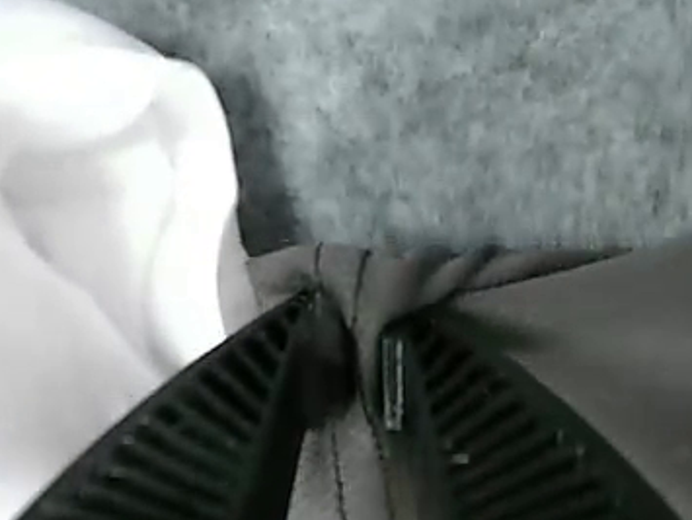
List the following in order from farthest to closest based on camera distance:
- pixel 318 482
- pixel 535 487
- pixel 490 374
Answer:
pixel 318 482 > pixel 490 374 > pixel 535 487

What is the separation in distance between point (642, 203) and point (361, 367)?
5.2 centimetres

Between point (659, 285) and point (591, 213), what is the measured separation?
0.051 ft

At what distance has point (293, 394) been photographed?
115 millimetres

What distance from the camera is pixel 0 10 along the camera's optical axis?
0.364ft

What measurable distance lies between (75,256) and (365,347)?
0.04 metres

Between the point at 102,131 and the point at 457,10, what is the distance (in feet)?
0.18

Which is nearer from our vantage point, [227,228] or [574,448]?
[574,448]

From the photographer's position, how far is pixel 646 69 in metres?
0.13

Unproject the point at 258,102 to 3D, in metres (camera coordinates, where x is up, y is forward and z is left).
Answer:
(0.025, 0.141, 0.014)

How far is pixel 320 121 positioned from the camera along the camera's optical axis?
0.14 meters

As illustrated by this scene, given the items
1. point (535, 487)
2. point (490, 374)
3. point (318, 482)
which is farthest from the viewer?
point (318, 482)

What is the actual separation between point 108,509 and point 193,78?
0.06m

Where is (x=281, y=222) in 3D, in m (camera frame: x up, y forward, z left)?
(0.006, 0.147, 0.011)

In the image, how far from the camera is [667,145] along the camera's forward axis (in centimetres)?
13.6

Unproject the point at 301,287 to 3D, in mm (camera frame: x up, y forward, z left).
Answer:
(-4, 138, 7)

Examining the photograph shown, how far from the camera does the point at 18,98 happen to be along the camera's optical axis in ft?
0.37

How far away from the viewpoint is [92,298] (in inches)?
4.87

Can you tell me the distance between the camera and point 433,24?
0.13 metres

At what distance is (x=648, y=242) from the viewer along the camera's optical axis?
139mm

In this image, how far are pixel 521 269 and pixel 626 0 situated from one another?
0.145 ft

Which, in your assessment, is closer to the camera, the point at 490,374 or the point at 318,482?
the point at 490,374

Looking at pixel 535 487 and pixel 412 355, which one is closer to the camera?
pixel 535 487
